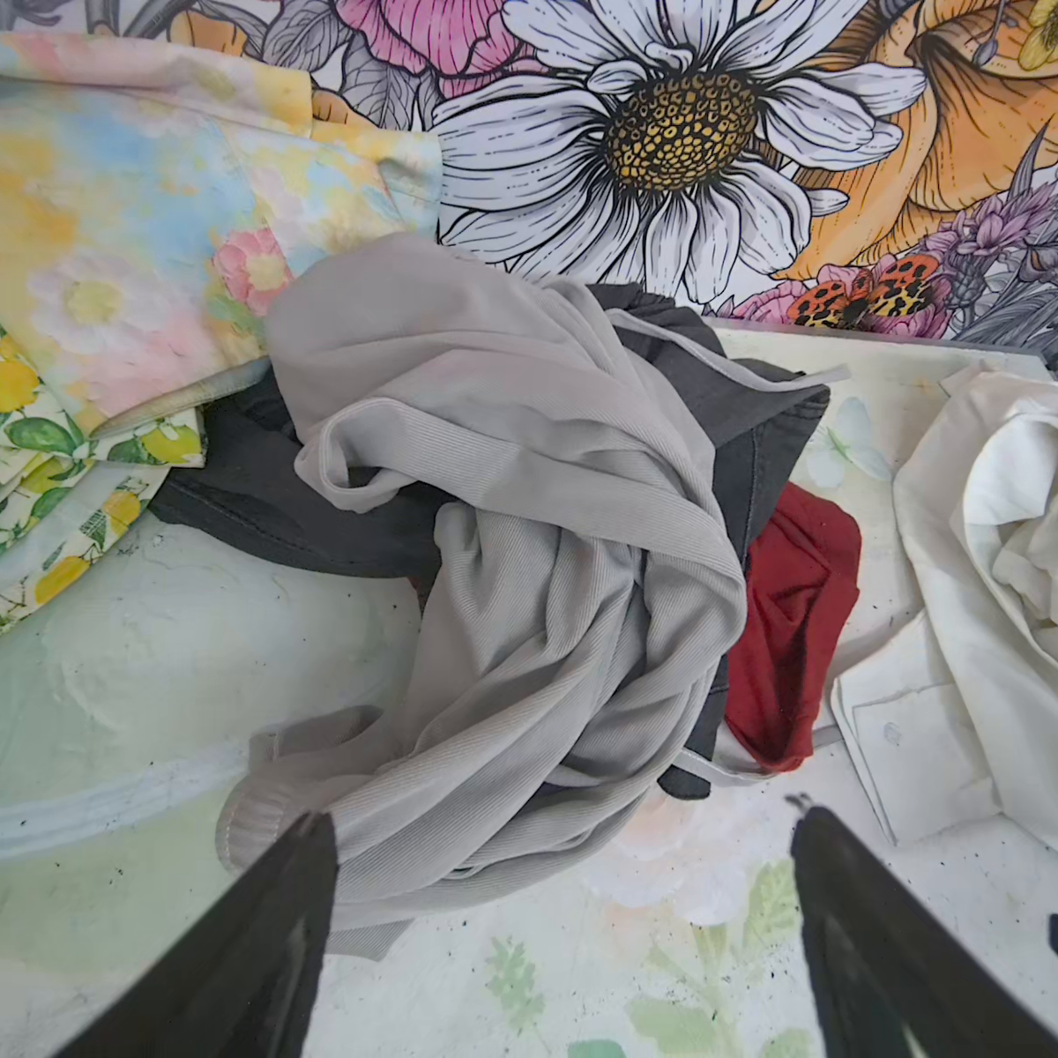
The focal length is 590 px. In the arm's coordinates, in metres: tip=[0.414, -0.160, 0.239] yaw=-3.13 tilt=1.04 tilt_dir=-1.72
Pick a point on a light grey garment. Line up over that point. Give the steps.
Light grey garment: at (521, 548)
Spot straight below the gripper: (445, 886)
Gap right in the picture ≈ 0.009 m
Gap up in the picture ≈ 0.103 m
Picture right, in the arm's axes = (cos(yaw), sin(yaw)) = (cos(-3.13), sin(-3.13)) = (-1.000, -0.012)
Picture up, in the arm's axes = (-sin(yaw), cos(yaw)) = (0.012, -1.000)
Move = gap right × picture right + gap up × picture up = 0.009 × (-1.000, -0.012) + 0.103 × (0.012, -1.000) = (-0.008, -0.103) m
Target = tip + move = (0.414, -0.160) + (-0.008, -0.103) = (0.406, -0.263) m
Distance to move = √((-0.008)² + (-0.103)²) = 0.103 m
Lined up before the move (within 0.02 m)? 0.103 ≥ 0.02, so no
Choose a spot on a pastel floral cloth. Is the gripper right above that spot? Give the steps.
Pastel floral cloth: at (111, 209)
Spot straight below the gripper: (445, 886)
Gap right in the picture ≈ -0.190 m
Gap up in the picture ≈ 0.259 m
Picture right, in the arm's axes = (cos(yaw), sin(yaw)) = (cos(-3.13), sin(-3.13)) = (-1.000, -0.012)
Picture up, in the arm's axes = (-sin(yaw), cos(yaw)) = (0.012, -1.000)
Move = gap right × picture right + gap up × picture up = -0.190 × (-1.000, -0.012) + 0.259 × (0.012, -1.000) = (0.193, -0.257) m
Target = tip + move = (0.414, -0.160) + (0.193, -0.257) = (0.607, -0.417) m
Distance to move = √(0.193² + (-0.257)²) = 0.321 m
Lined up (within 0.02 m)? 0.321 ≥ 0.02, so no
